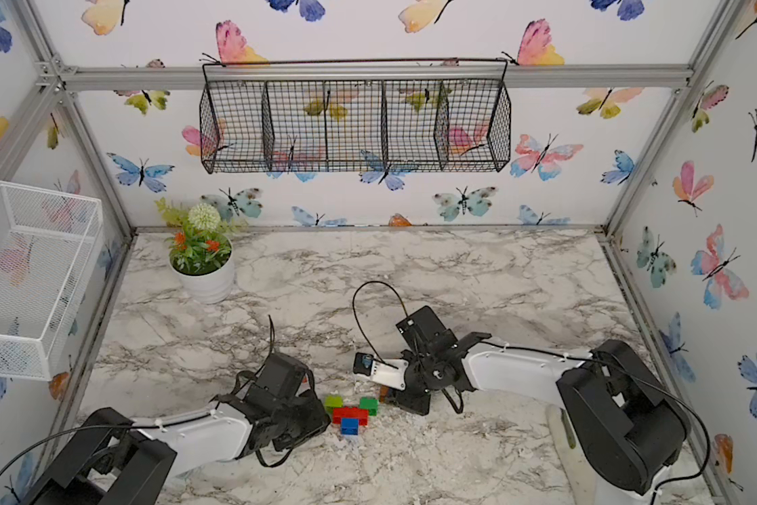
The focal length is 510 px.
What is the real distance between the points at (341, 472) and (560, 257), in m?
0.71
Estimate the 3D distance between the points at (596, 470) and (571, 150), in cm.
78.3
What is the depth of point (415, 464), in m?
0.88
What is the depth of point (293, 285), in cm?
113.6
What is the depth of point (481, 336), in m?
0.72
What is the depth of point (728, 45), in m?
0.89
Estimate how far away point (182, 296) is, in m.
1.11
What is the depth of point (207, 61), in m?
0.95
